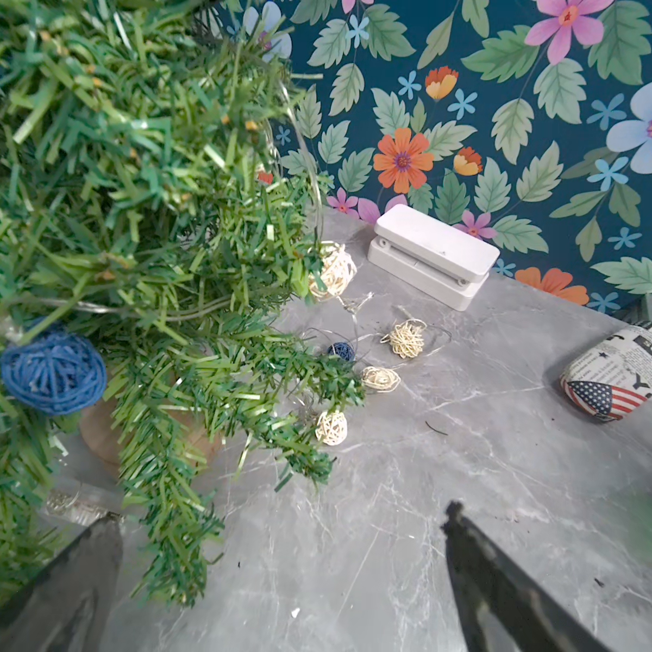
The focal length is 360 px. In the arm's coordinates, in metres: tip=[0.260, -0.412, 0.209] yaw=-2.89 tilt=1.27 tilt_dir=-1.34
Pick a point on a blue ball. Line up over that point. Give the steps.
Blue ball: at (54, 372)
Spot straight below the gripper: (271, 649)
Offset right in the image: about -0.073 m
Offset up in the image: about 0.038 m
Image right, in the arm's axes = (cos(yaw), sin(yaw)) = (cos(-2.89), sin(-2.89)) = (-0.969, -0.249)
Image up, in the arm's axes = (-sin(yaw), cos(yaw)) = (0.249, -0.969)
Move = offset right * image right + offset up * image up = -0.073 * (-0.969, -0.249) + 0.038 * (0.249, -0.969) = (0.080, -0.019) m
Target = tip + move = (0.260, -0.412) + (0.080, -0.019) = (0.340, -0.431) m
Distance to move = sqrt(0.080^2 + (-0.019)^2) = 0.082 m
Lined up before moving (within 0.02 m)? 0.082 >= 0.02, so no
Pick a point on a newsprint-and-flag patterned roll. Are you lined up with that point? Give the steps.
Newsprint-and-flag patterned roll: at (629, 365)
Spot straight below the gripper: (271, 649)
Offset right in the image: about 0.343 m
Offset up in the image: about 0.196 m
Image right, in the arm's axes = (cos(yaw), sin(yaw)) = (cos(-2.89), sin(-2.89)) = (-0.969, -0.249)
Image up, in the arm's axes = (-sin(yaw), cos(yaw)) = (0.249, -0.969)
Move = offset right * image right + offset up * image up = 0.343 * (-0.969, -0.249) + 0.196 * (0.249, -0.969) = (-0.284, -0.275) m
Target = tip + move = (0.260, -0.412) + (-0.284, -0.275) = (-0.024, -0.687) m
Distance to move = sqrt((-0.284)^2 + (-0.275)^2) = 0.395 m
Lined up (within 0.02 m)? 0.395 >= 0.02, so no
